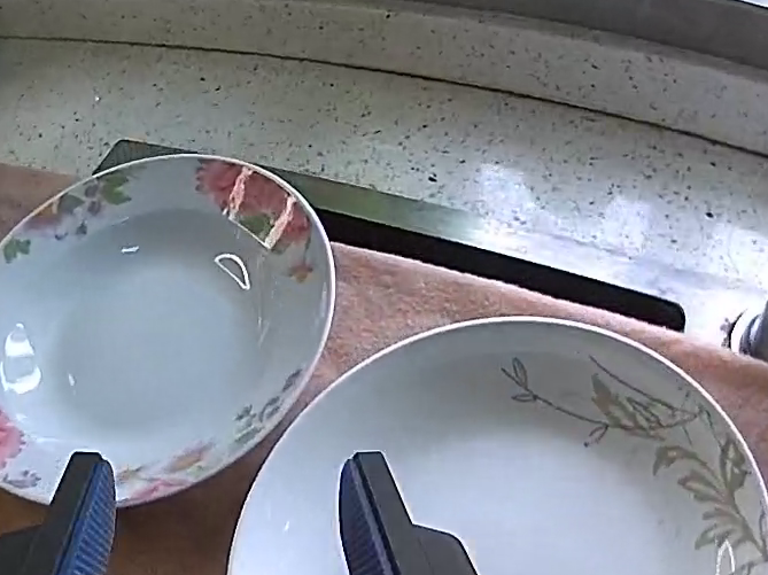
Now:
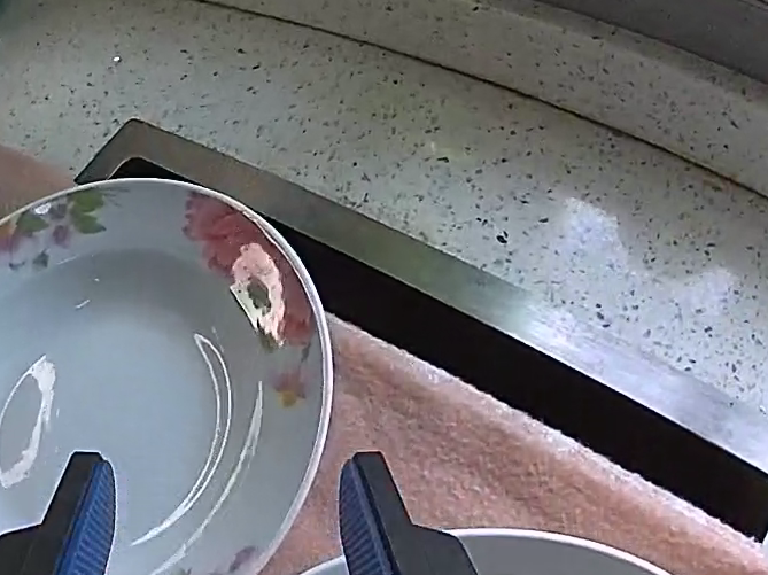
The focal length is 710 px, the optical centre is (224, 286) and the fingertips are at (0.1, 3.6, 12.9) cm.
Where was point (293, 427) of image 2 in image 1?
[307, 293]
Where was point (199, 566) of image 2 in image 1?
[257, 399]
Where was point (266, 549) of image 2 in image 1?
[310, 360]
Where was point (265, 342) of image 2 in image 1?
[273, 250]
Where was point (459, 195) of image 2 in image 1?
[395, 155]
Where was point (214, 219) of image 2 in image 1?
[220, 175]
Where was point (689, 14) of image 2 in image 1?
out of view
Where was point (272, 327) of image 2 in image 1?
[276, 239]
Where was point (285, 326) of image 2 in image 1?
[289, 231]
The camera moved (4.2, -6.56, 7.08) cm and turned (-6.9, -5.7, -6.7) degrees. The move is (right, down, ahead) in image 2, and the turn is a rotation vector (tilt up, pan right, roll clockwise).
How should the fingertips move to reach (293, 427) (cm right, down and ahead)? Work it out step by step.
In image 1: (307, 293)
Lens distortion: small
Without the rotation = (307, 293) rotated by (6.9, 5.7, 6.7) degrees = (384, 221)
Disparity in y = 221 − 427 = -206 px
Pixels from centre = 221 − 286 = -65 px
Depth = (focal length × move down − pixels from centre × move ahead) / disparity = (710 × (-6.56) − (-65) × 7.08) / (-206) = (-4657.6 − (-460.2)) / (-206) = -4197.4 / (-206) = 20.4 cm
Right of the camera = (x − centre x) × depth / focal length = (293 − 224) × 20.4 / 710 = 2.0 cm
Down from the camera = (y − centre y) × depth / focal length = (427 − 286) × 20.4 / 710 = 4.1 cm
From the fingertips = (right, down, depth) − fingertips = (2.0, 4.1, 20.4) − (0.1, 3.6, 12.9) = (1.9, 0.5, 7.5) cm
Would the fingertips close on that exact spot? no
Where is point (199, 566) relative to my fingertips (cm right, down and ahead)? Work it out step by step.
In image 1: (257, 399)
Lens distortion: noticeable, but triangulation still works here
Without the rotation = (257, 399) rotated by (6.9, 5.7, 6.7) degrees = (319, 320)
Disparity in y = 320 − 566 = -246 px
Pixels from centre = 320 − 286 = 34 px
Depth = (focal length × move down − pixels from centre × move ahead) / disparity = (710 × (-6.56) − 34 × 7.08) / (-246) = (-4657.6 − 240.72) / (-246) = -4898.32 / (-246) = 19.9 cm
Right of the camera ≈ -0.8 cm
Down from the camera ≈ 8.3 cm
From the fingertips = (right, down, depth) − fingertips = (-0.8, 8.3, 19.9) − (0.1, 3.6, 12.9) = (-0.9, 4.7, 7.0) cm
Would the fingertips close on that exact spot? no
